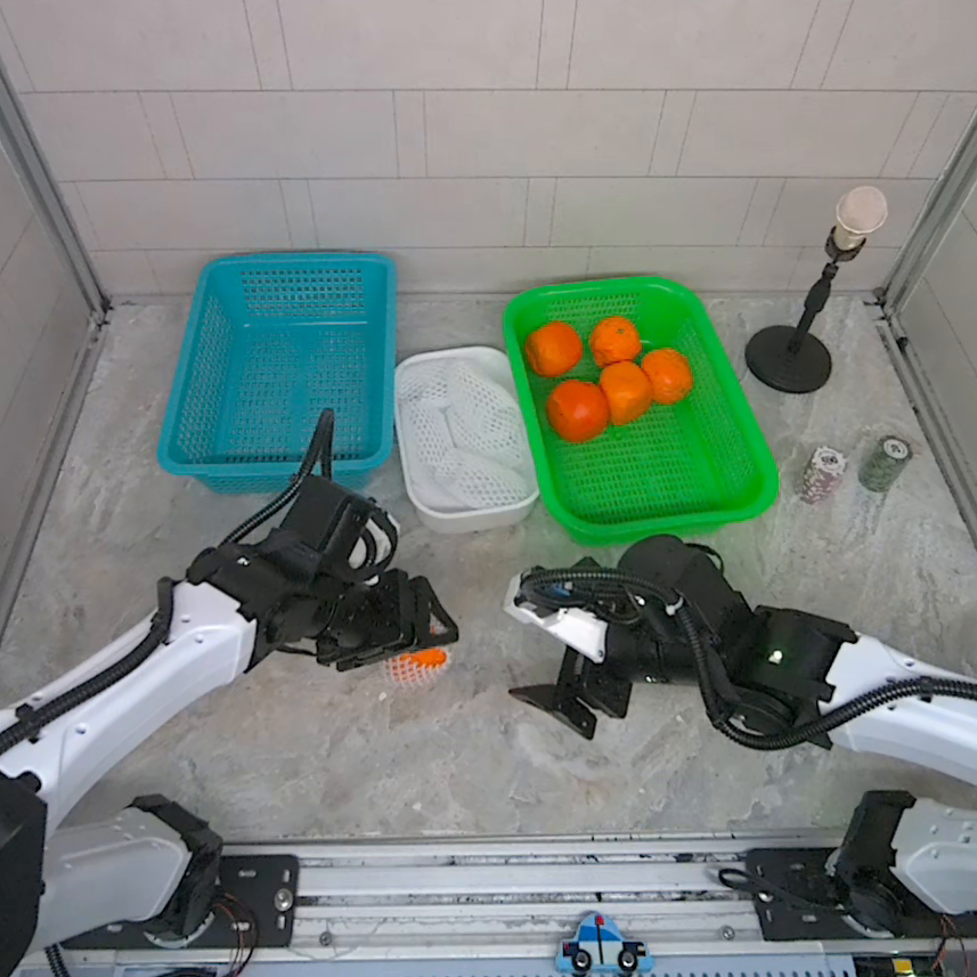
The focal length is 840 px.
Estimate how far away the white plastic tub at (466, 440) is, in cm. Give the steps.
Edges: (456, 348), (476, 532)
Real span ~ 22.3 cm
Apparent span = sqrt((476 - 456)**2 + (532 - 348)**2) = 185 px
Distance = focal length * real span / apparent span = 840 * 22.3 / 185 = 101.3 cm
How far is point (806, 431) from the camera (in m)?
1.078
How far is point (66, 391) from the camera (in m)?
1.169
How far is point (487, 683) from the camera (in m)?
0.870
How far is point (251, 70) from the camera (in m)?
0.988
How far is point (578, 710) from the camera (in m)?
0.687
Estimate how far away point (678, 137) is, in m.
1.069
